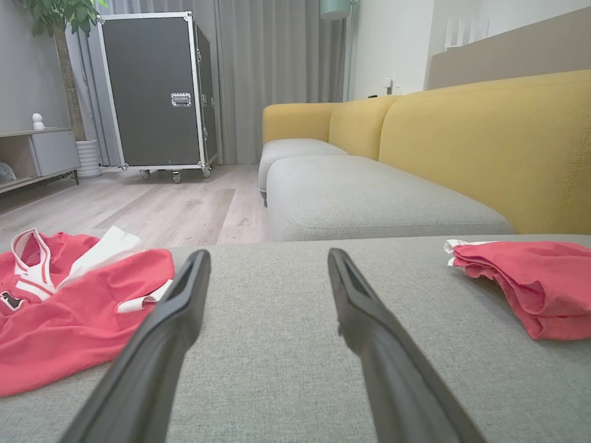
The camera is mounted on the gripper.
If you measured from the camera, would the spot at pixel x=570, y=266 or the spot at pixel x=239, y=227 be closer?
1) the spot at pixel x=239, y=227
2) the spot at pixel x=570, y=266
-> 2) the spot at pixel x=570, y=266
How far do you reckon the spot at pixel x=239, y=227 is from the spot at pixel x=39, y=25?
1) 2.8 metres
2) 1.1 metres
3) 1.8 metres
-> 1) 2.8 metres
Can you tell how far the spot at pixel x=39, y=25 is from the camera?
1) 0.5 metres
2) 1.1 metres
3) 5.2 metres
4) 2.4 metres
-> 4) 2.4 metres
between the spot at pixel x=172, y=240 and the spot at pixel x=261, y=291 which is further from camera
1) the spot at pixel x=261, y=291
2) the spot at pixel x=172, y=240
-> 2) the spot at pixel x=172, y=240
What's the distance from my viewpoint to the spot at pixel x=163, y=30?
1) 2.2 metres
2) 1.1 metres
-> 1) 2.2 metres
What's the depth to the spot at pixel x=165, y=50?
1) 2.3 metres
2) 4.6 metres
3) 19.2 metres
4) 9.4 metres
-> 1) 2.3 metres
How far is the spot at pixel x=261, y=291 away from the spot at pixel x=163, y=30?
1) 1.3 metres
2) 0.6 metres
3) 2.6 metres
4) 5.3 metres
-> 3) 2.6 metres
